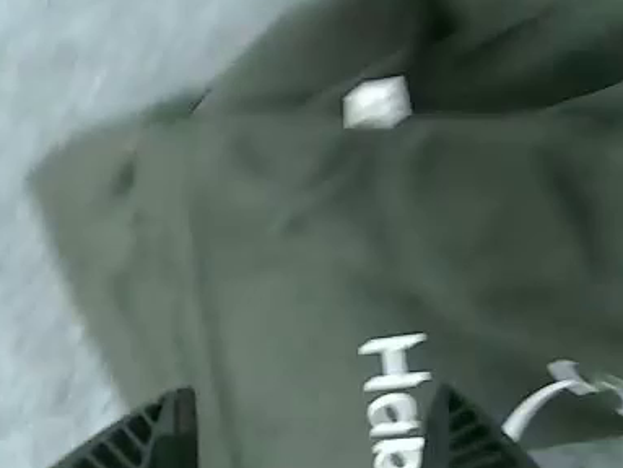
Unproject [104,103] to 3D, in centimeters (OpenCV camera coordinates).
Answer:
(-7.7, -4.9, 27.3)

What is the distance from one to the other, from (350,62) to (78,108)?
102 millimetres

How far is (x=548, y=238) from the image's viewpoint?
25.8 cm

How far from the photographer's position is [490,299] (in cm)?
25.9

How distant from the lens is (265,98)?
268 mm

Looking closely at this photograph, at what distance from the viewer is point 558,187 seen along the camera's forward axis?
26.0cm

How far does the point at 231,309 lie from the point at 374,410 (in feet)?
0.21

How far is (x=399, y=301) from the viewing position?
262 mm

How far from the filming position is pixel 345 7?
26.7 cm

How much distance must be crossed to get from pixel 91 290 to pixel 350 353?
0.10 m

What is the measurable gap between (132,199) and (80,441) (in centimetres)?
9.4

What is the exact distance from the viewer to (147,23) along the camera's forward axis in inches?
10.78

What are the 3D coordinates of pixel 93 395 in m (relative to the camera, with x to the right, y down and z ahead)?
(-0.082, 0.061, 0.266)

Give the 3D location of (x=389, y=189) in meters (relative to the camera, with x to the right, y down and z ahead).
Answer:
(0.027, -0.015, 0.262)

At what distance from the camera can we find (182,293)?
0.872 feet

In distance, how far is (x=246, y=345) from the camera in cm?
26.4

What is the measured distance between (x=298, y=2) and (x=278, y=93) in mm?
33

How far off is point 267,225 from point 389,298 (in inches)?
1.99
